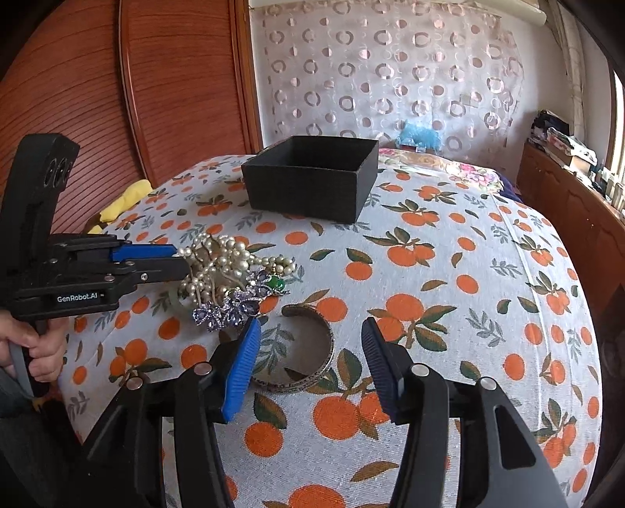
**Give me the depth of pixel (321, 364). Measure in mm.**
134 millimeters, roughly.

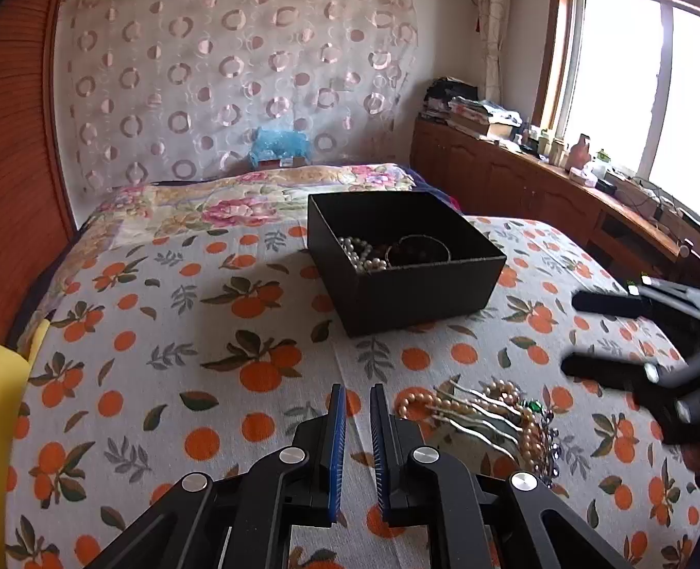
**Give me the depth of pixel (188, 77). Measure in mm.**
1399 millimeters, roughly.

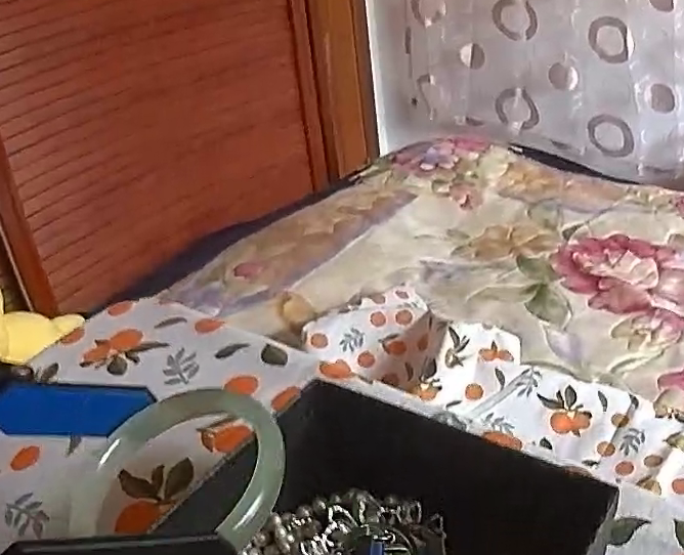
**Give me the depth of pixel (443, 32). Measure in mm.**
2057 millimeters, roughly.

